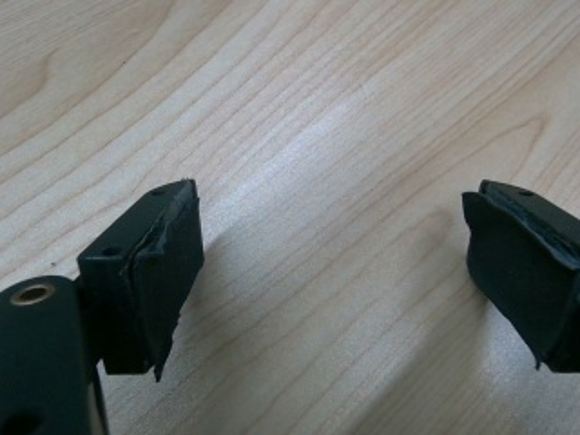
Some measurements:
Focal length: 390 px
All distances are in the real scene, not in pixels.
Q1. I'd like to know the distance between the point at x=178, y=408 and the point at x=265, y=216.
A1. Roughly 5.1 cm in a straight line.

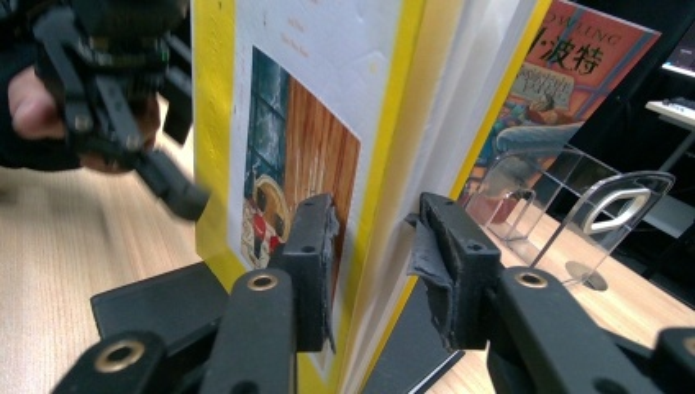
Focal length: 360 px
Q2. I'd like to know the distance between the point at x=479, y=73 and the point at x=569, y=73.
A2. Roughly 31.0 cm in a straight line.

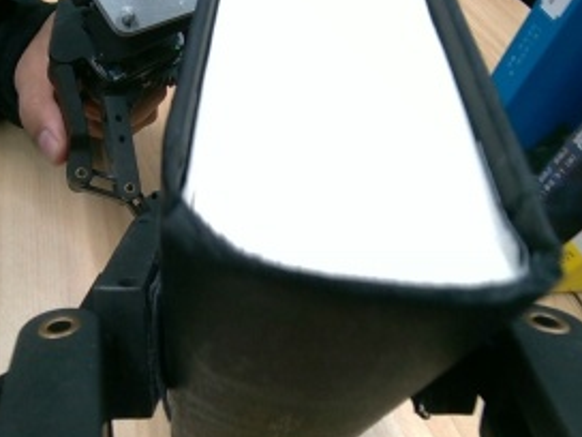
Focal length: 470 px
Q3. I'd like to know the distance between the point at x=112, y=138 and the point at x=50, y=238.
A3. Roughly 9.7 cm in a straight line.

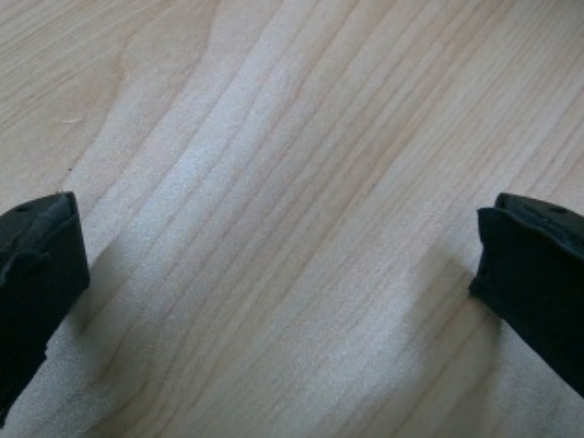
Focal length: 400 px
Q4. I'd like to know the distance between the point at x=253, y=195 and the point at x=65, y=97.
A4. Roughly 6.1 cm in a straight line.

